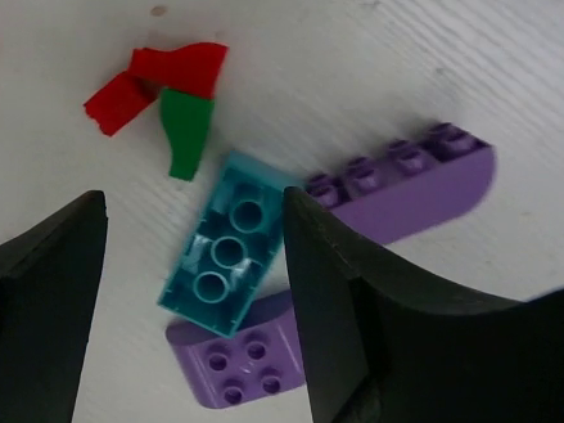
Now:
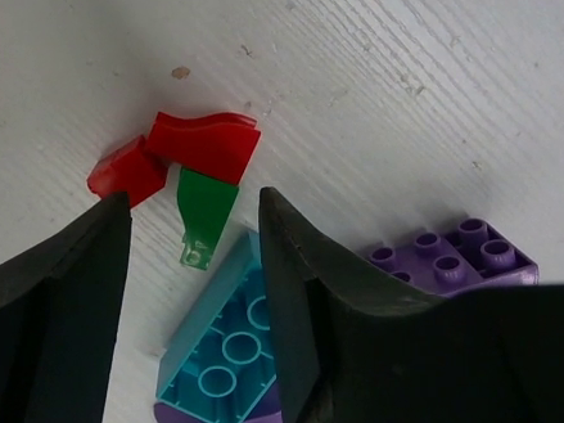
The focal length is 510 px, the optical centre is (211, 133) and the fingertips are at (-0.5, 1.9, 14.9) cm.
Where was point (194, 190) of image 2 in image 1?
[175, 108]
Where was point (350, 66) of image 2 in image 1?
out of view
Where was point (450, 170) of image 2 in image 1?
[415, 79]
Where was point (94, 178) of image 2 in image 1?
[91, 106]
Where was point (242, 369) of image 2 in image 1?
[231, 273]
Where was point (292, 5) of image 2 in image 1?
out of view
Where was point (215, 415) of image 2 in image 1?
[212, 321]
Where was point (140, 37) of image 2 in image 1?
out of view
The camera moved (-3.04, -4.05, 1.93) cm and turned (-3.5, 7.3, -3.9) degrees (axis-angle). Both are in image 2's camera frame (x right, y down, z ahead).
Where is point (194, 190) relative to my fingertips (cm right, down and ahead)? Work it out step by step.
Match in image 1: (175, 108)
Lens distortion: small
With the camera's turn undone = (175, 108) rotated by (3.5, -7.3, 3.9) degrees = (111, 71)
Disparity in y = 71 − 190 = -119 px
Pixels from centre = 71 − 133 = -62 px
Depth = (focal length × move down − pixels from centre × move ahead) ÷ disparity = (510 × (-4.05) − (-62) × 1.93) ÷ (-119) = (-2065.5 − (-119.66)) ÷ (-119) = -1945.84 ÷ (-119) = 16.4 cm
Right of the camera = (x − centre x) × depth ÷ focal length = (194 − 211) × 16.4 ÷ 510 = -0.5 cm
Down from the camera = (y − centre y) × depth ÷ focal length = (190 − 133) × 16.4 ÷ 510 = 1.8 cm
From the fingertips = (right, down, depth) − fingertips = (-0.5, 1.8, 16.4) − (-0.5, 1.9, 14.9) = (0.0, -0.1, 1.5) cm
If I closed now, would that point be between the fingertips? maybe
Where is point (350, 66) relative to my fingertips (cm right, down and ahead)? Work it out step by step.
Match in image 1: out of view, so can't triangulate
Depth ≈ 16.6 cm
Right of the camera = (x − centre x) × depth ÷ focal length = (350 − 211) × 16.6 ÷ 510 = 4.5 cm
Down from the camera = (y − centre y) × depth ÷ focal length = (66 − 133) × 16.6 ÷ 510 = -2.2 cm
From the fingertips = (right, down, depth) − fingertips = (4.5, -2.2, 16.6) − (-0.5, 1.9, 14.9) = (5.0, -4.1, 1.7) cm
If I closed now, would that point be between the fingertips? no
